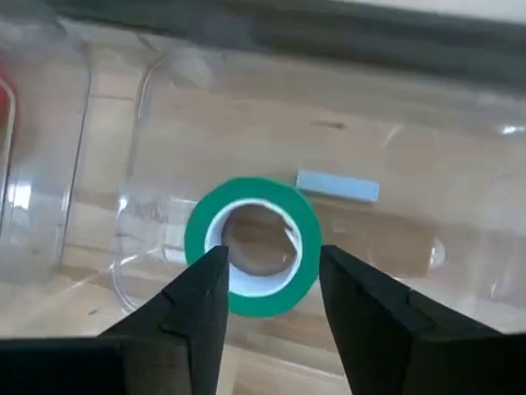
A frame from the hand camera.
<question>Measure the gap from the fingertips to the green tape roll at column 264, row 295. [metres] Number only.</question>
<answer>0.048</answer>
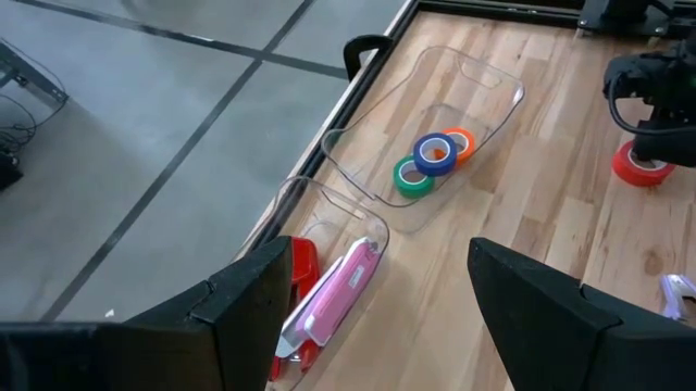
<question>Measure the gap from the fingertips to the green roll at column 414, row 185. [metres] Number only.</question>
<answer>0.410</answer>
